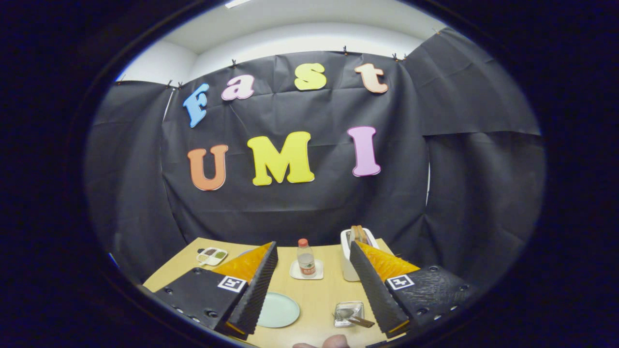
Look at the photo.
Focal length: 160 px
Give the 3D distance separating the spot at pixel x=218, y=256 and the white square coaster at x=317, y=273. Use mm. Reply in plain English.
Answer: The distance from the spot at pixel x=218, y=256 to the white square coaster at x=317, y=273 is 503mm.
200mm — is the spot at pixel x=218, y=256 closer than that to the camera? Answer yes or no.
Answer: No
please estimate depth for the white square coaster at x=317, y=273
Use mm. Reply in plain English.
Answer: From the look of it, the white square coaster at x=317, y=273 is 493mm from the camera.
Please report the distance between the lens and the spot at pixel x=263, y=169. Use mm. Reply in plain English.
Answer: From the look of it, the spot at pixel x=263, y=169 is 823mm from the camera.
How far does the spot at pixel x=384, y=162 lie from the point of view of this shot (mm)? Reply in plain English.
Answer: The photo places the spot at pixel x=384, y=162 at a depth of 806mm.
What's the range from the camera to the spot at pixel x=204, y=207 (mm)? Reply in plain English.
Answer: The depth at the spot at pixel x=204, y=207 is 830mm.
